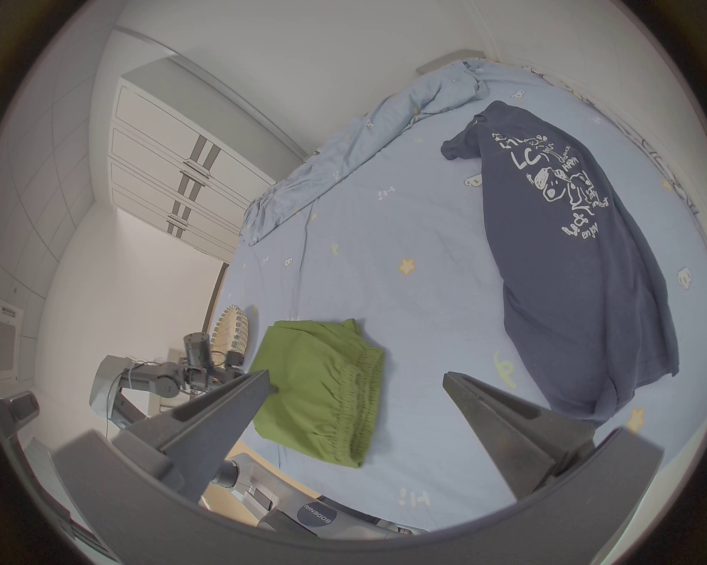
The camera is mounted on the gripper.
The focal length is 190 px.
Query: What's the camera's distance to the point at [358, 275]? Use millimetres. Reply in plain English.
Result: From where the picture was taken, the point at [358, 275] is about 423 millimetres away.
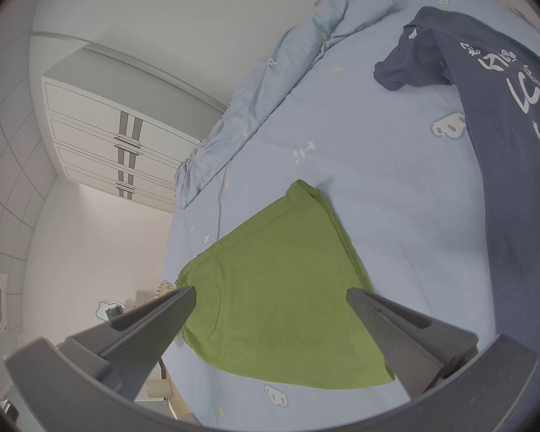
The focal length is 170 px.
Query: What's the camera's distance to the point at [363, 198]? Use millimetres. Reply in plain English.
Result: From where the picture was taken, the point at [363, 198] is about 184 millimetres away.
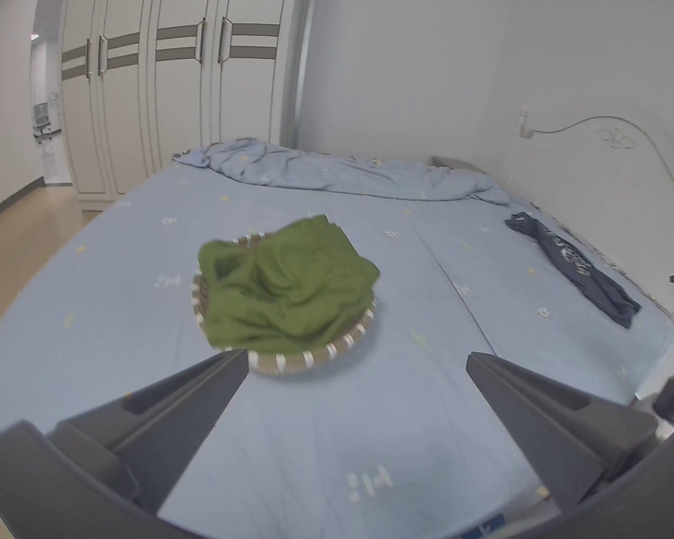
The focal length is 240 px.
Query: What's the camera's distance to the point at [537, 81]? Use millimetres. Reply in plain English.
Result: From where the picture was taken, the point at [537, 81] is about 942 millimetres away.
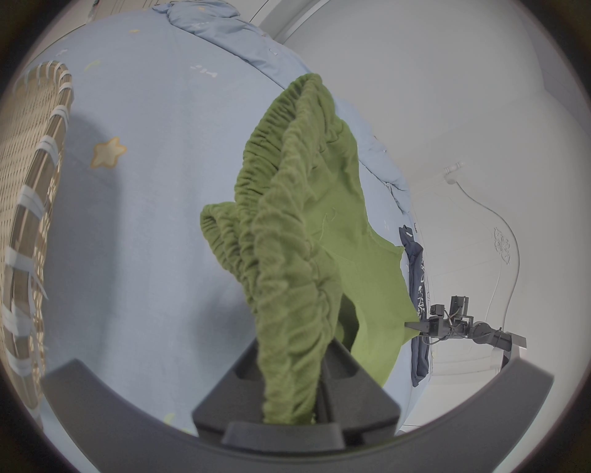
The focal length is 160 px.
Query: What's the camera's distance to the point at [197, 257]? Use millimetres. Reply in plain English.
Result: From where the picture was taken, the point at [197, 257] is about 116 millimetres away.
